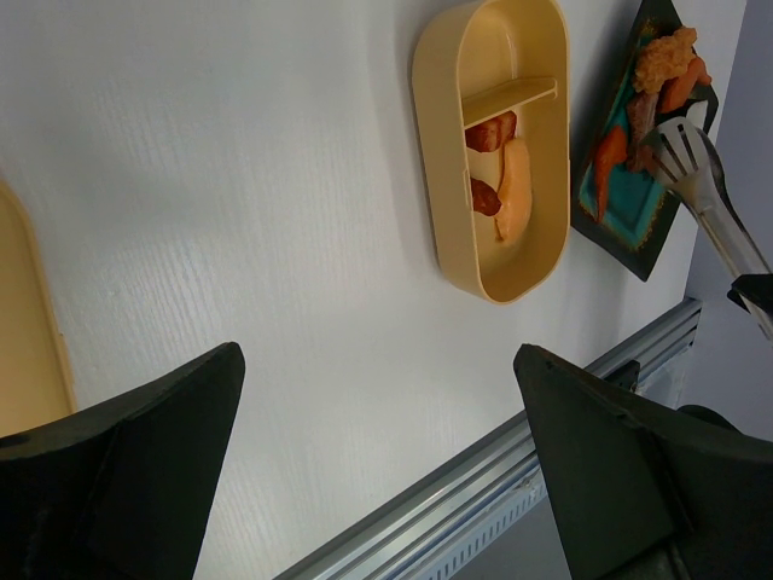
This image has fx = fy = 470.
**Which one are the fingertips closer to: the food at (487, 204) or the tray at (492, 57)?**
the food

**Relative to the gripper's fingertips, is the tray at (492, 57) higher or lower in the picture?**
higher

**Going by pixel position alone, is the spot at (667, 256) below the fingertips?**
no

